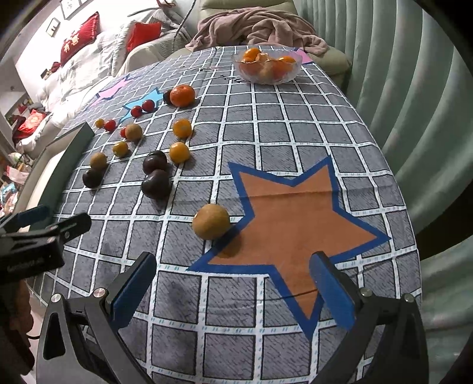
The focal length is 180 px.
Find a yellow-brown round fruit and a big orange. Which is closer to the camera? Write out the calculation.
Yellow-brown round fruit: pixel (210, 221), depth ≈ 12.1 cm
Big orange: pixel (183, 95), depth ≈ 22.6 cm
Depths: 12.1 < 22.6
Answer: yellow-brown round fruit
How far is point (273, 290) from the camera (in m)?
0.111
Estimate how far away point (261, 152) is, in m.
0.176
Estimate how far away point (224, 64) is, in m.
0.341
